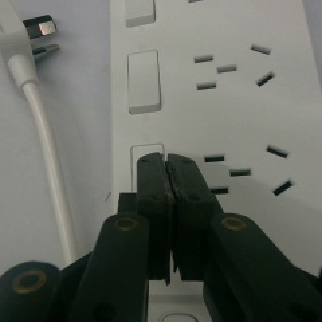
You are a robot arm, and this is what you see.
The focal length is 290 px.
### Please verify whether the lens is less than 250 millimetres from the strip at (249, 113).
Yes.

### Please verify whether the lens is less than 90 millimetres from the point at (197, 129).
No.

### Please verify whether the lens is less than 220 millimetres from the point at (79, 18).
Yes.

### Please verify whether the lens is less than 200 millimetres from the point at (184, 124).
Yes.

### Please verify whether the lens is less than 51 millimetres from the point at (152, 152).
No.

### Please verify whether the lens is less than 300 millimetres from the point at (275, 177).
Yes.

